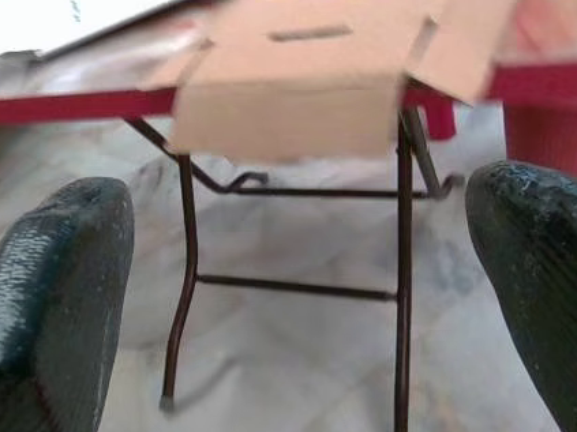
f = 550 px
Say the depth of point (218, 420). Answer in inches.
Roughly 37.6 in from the viewpoint.
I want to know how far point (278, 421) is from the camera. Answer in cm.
Point (278, 421) sits about 92.8 cm away.
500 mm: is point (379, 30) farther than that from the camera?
No.
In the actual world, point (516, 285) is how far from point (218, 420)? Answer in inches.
Roughly 37.5 in in a straight line.
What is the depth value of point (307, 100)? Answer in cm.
That's 21.1 cm.
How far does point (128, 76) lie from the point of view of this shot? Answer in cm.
Close to 26.5 cm.
